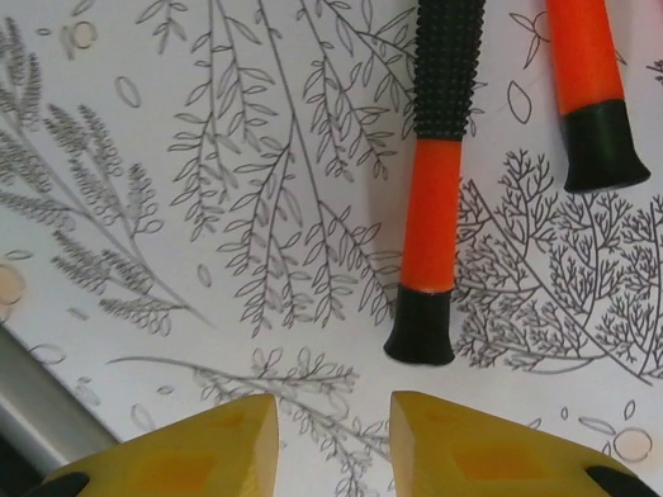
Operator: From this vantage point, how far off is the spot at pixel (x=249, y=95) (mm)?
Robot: 112 mm
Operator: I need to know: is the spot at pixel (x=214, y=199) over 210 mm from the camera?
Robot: no
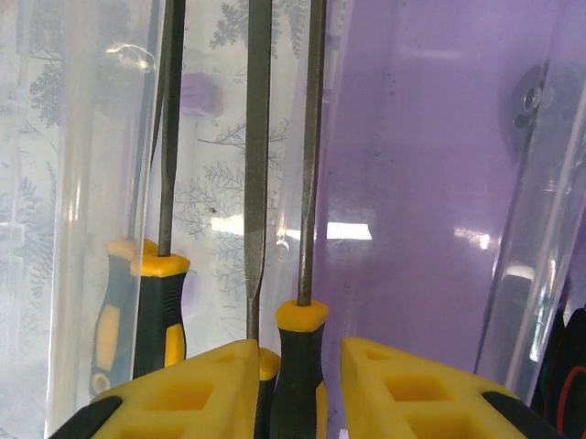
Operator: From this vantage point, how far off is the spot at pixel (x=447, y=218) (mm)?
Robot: 163 mm
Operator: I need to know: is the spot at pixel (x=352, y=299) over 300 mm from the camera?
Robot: no
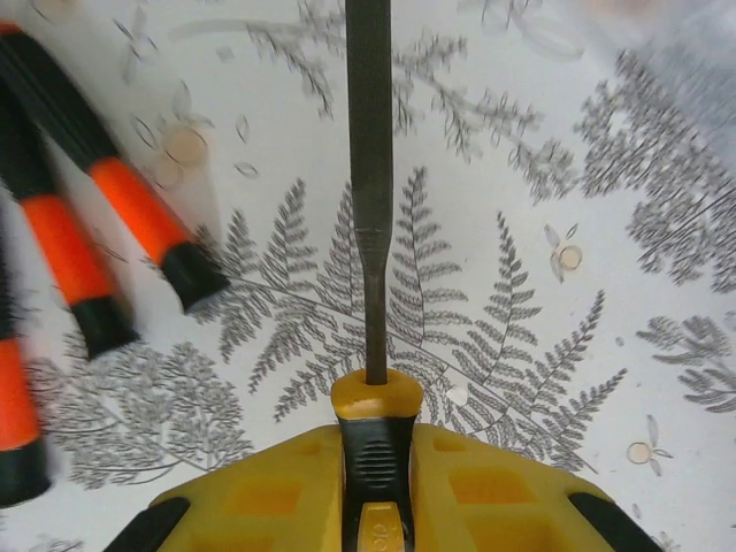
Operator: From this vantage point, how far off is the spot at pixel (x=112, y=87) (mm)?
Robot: 132 mm
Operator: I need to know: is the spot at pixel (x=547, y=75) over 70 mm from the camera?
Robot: yes
